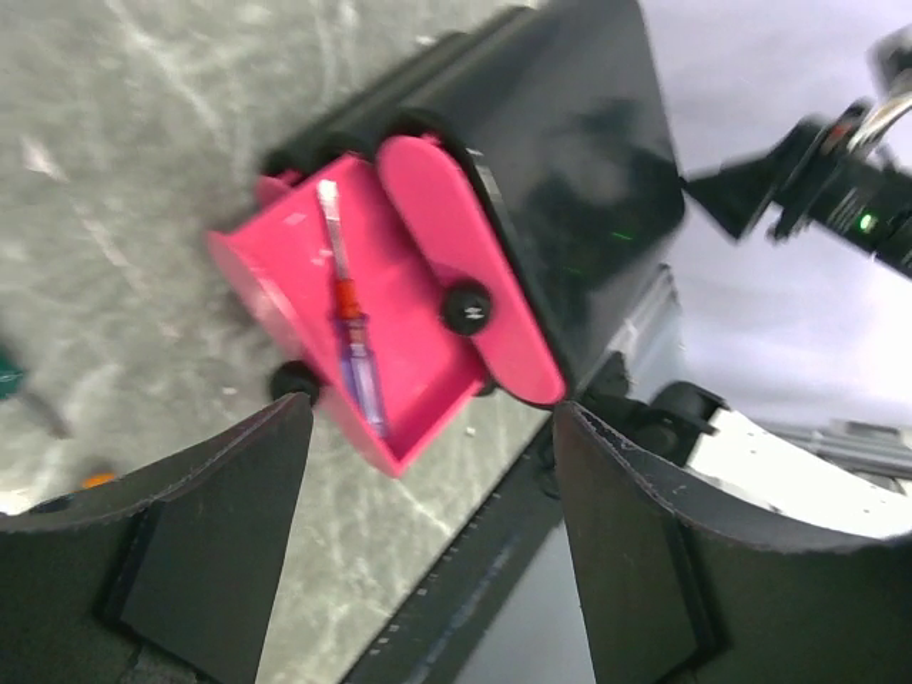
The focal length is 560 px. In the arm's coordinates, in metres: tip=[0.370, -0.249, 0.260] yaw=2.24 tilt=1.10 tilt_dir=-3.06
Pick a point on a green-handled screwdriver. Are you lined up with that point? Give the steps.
Green-handled screwdriver: pixel (26, 395)
Where the gripper would land if lowered straight down: (129, 359)
Gap right in the picture: about -0.048 m
Gap up in the picture: about -0.016 m
Picture right, in the arm's axes = (cos(yaw), sin(yaw)) = (cos(2.24), sin(2.24)) = (-0.620, 0.784)
Picture up, in the arm's axes = (-sin(yaw), cos(yaw)) = (-0.784, -0.620)
Move = gap right * picture right + gap up * picture up = -0.048 * (-0.620, 0.784) + (-0.016) * (-0.784, -0.620) = (0.042, -0.028) m
New position = tip + move = (0.370, -0.249) + (0.042, -0.028) = (0.412, -0.277) m
Distance to move = sqrt(0.042^2 + (-0.028)^2) = 0.050 m
Lined up (within 0.02 m)? 0.050 >= 0.02, so no
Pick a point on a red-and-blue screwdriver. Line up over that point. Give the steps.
Red-and-blue screwdriver: pixel (359, 364)
Where the gripper would land if lowered straight down: (129, 359)
Gap right in the picture: about 0.099 m
Gap up in the picture: about -0.002 m
Picture right, in the arm's axes = (cos(yaw), sin(yaw)) = (cos(2.24), sin(2.24)) = (-0.620, 0.784)
Picture up, in the arm's axes = (-sin(yaw), cos(yaw)) = (-0.784, -0.620)
Move = gap right * picture right + gap up * picture up = 0.099 * (-0.620, 0.784) + (-0.002) * (-0.784, -0.620) = (-0.060, 0.079) m
New position = tip + move = (0.370, -0.249) + (-0.060, 0.079) = (0.310, -0.170) m
Distance to move = sqrt((-0.060)^2 + 0.079^2) = 0.099 m
Lined up before moving (within 0.02 m)? 0.099 >= 0.02, so no
